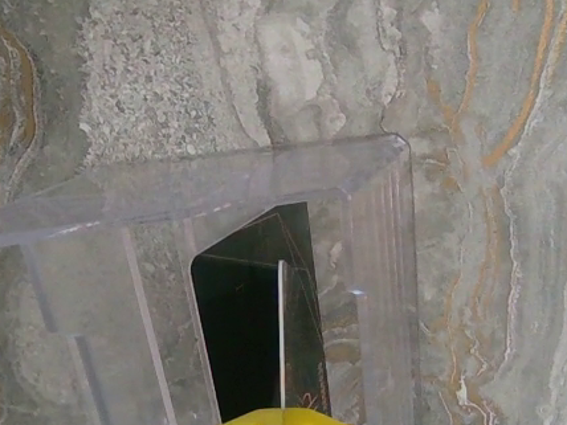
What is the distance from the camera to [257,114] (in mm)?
150

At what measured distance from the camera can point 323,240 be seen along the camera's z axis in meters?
0.16

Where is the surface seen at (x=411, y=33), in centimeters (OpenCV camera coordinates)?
(3.4, -4.7, 14.0)

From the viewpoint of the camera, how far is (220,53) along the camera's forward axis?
0.479 ft

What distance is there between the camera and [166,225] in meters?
0.16

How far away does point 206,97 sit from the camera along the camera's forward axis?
0.15m

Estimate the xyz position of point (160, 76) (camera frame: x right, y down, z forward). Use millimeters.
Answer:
(-35, -39, 150)

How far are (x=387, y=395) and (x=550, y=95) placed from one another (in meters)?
0.10

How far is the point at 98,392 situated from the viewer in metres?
0.19

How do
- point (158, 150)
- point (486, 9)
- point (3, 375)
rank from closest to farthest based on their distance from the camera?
point (486, 9)
point (158, 150)
point (3, 375)

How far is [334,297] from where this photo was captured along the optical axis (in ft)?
0.54

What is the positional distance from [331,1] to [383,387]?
0.12m

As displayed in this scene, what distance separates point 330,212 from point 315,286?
0.91 inches

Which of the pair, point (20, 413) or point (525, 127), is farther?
point (20, 413)

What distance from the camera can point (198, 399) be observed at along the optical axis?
0.597 ft

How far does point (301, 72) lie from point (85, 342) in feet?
0.39

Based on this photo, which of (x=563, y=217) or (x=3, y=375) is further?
(x=3, y=375)
